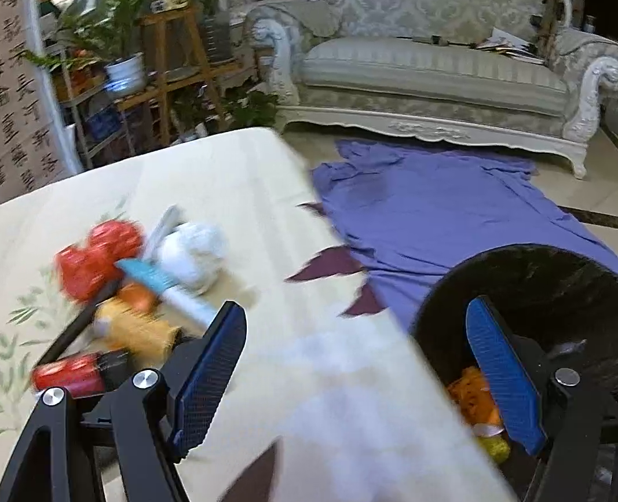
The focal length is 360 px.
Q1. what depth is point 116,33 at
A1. 1.018m

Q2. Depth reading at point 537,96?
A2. 1.180m

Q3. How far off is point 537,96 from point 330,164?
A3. 0.980m

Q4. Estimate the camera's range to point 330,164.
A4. 1.531m

